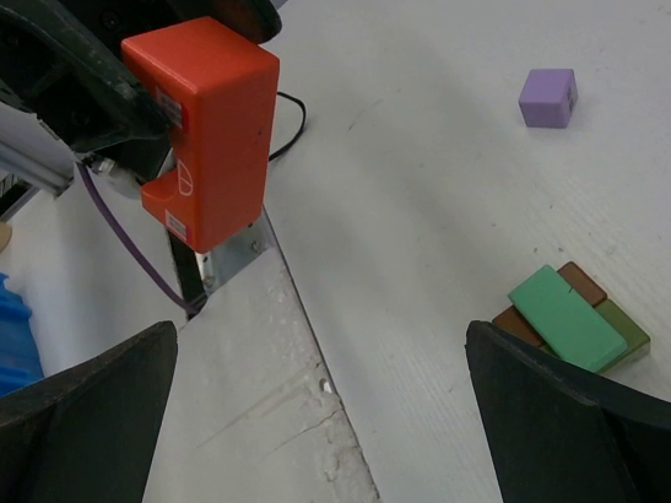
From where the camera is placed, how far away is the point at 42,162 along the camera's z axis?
0.68 metres

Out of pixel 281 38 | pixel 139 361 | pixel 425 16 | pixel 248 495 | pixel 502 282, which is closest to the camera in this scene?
pixel 139 361

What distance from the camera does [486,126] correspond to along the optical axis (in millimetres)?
390

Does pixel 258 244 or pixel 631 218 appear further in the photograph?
pixel 258 244

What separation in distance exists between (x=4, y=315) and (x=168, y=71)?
0.62m

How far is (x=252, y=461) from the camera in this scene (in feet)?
1.20

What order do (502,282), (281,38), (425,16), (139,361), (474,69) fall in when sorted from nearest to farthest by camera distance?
(139,361) → (502,282) → (474,69) → (425,16) → (281,38)

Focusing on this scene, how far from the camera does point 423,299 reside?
0.35 meters

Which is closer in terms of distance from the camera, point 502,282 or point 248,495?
point 502,282

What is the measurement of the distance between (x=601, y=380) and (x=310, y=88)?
482 mm

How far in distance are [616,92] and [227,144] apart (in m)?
0.32

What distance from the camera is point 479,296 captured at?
0.34 metres

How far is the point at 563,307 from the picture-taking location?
0.865 feet

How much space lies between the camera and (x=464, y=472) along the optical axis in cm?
29.3

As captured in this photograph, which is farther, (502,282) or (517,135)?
(517,135)

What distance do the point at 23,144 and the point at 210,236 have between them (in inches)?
24.87

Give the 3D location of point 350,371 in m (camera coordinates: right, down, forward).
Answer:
(0.011, 0.090, 0.361)

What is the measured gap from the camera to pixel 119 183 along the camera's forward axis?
0.38 m

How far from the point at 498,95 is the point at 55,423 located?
397 mm

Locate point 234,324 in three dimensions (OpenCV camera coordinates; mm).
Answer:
(-90, 65, 431)

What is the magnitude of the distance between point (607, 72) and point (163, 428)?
46.6cm

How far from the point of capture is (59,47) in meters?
0.12

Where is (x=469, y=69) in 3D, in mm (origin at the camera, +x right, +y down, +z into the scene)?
(116, -158, 423)
